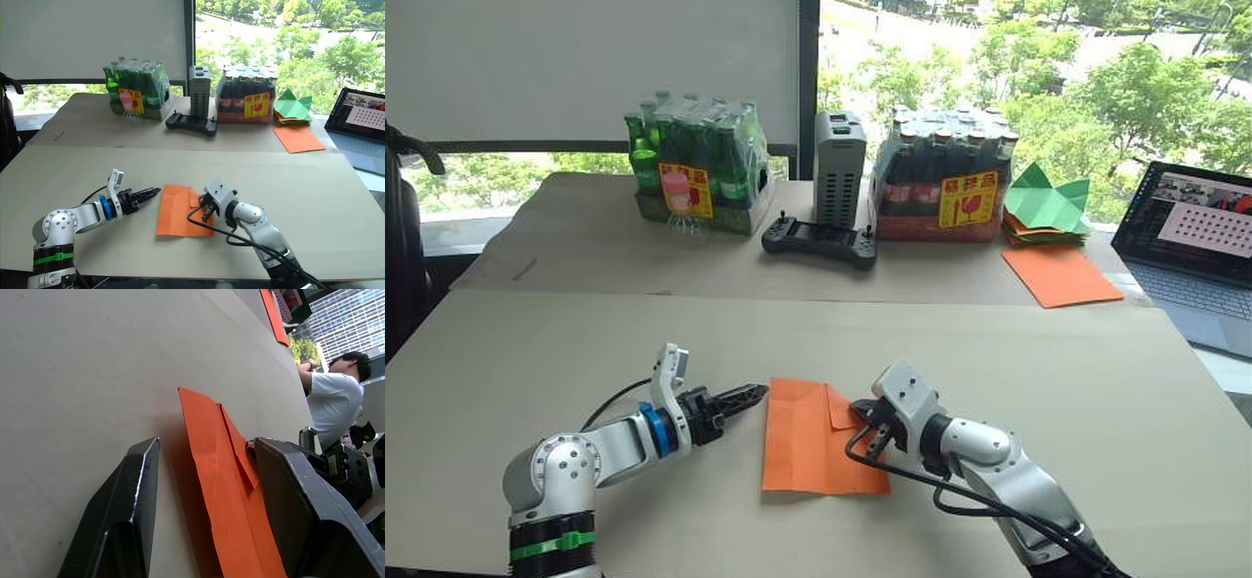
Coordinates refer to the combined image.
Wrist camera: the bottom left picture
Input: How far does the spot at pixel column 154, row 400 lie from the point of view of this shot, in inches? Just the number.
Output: 5.5
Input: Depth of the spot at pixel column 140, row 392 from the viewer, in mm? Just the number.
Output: 134
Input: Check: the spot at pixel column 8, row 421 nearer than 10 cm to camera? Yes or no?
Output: yes
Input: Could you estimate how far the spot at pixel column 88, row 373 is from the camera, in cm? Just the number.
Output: 11.0
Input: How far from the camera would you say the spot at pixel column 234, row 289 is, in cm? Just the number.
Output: 36.9
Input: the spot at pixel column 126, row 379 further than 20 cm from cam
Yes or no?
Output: no
